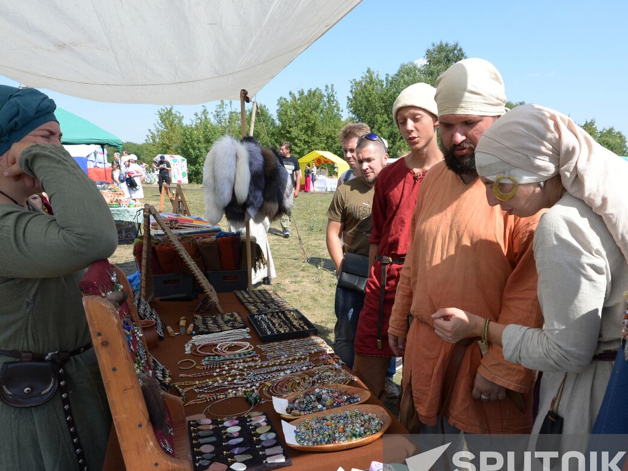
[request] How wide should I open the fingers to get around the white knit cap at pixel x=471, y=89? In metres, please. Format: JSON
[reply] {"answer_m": 0.18}
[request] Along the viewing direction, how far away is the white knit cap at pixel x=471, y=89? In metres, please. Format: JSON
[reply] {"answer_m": 1.47}
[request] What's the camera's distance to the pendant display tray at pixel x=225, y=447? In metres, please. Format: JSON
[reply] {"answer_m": 1.38}
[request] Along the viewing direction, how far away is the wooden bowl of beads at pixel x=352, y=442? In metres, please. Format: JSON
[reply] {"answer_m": 1.35}
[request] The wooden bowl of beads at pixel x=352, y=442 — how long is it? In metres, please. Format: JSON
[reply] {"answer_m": 0.29}
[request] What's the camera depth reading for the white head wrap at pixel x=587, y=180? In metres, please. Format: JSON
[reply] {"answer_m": 1.11}
